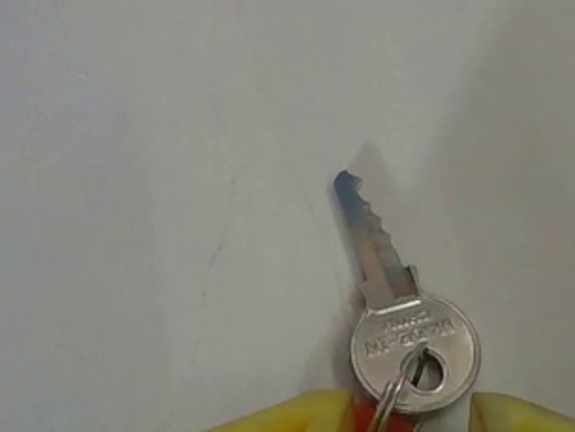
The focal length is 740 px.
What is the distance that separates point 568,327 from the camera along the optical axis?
0.332 ft

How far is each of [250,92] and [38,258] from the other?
0.04 m

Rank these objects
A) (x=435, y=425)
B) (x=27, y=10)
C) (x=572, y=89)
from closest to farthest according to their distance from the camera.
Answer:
(x=435, y=425) < (x=572, y=89) < (x=27, y=10)

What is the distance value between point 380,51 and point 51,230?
0.202ft

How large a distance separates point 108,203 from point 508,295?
64 mm

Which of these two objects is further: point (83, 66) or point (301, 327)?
point (83, 66)

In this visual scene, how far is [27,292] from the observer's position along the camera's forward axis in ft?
0.38

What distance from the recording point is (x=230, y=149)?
12.4 cm

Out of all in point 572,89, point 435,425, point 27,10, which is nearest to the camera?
point 435,425

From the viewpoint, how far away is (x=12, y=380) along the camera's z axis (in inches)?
4.35

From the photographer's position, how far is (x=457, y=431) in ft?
0.32

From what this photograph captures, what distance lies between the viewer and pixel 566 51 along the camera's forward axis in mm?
124

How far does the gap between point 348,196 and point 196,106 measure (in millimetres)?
32

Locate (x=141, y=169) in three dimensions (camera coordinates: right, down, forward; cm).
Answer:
(-2.3, -0.8, 12.4)

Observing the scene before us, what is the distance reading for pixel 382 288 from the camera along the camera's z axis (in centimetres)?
10.7

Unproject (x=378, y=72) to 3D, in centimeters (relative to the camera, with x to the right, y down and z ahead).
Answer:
(1.6, -2.5, 12.7)

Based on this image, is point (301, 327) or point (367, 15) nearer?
point (301, 327)

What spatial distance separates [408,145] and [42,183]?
0.194 ft

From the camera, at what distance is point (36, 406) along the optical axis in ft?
0.35

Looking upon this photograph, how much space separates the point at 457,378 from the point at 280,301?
0.03m

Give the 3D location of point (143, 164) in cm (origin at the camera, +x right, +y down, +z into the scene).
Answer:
(-2.3, -0.9, 12.5)

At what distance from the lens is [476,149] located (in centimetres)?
11.7

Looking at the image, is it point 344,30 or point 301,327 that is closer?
point 301,327
